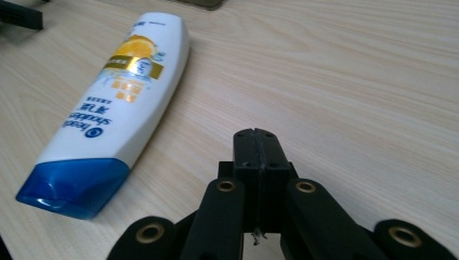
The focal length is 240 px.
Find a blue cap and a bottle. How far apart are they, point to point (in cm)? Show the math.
Blue cap: pixel (70, 186), depth ≈ 13.1 cm
Bottle: pixel (91, 153), depth ≈ 13.8 cm
Difference in the image plane ≈ 2.0 cm
Depth difference = 13.8 - 13.1 = 0.7 cm
Straight-line distance = √(difference in the image plane² + depth difference²) = √(2.0² + 0.7²) = 2.1 cm
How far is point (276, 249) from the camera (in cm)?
9.6
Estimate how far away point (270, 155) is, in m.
0.081
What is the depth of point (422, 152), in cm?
12.9
